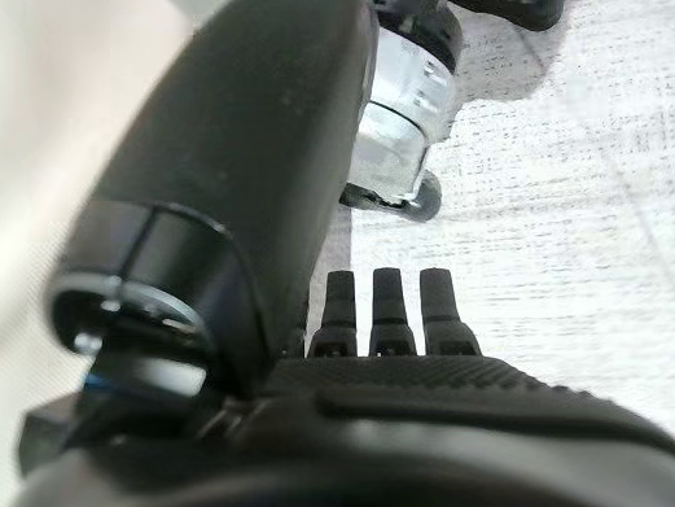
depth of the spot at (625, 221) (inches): 20.8
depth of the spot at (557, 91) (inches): 21.8
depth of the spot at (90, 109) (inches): 11.8
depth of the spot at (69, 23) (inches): 11.5
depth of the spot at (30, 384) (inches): 10.6
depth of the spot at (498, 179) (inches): 22.2
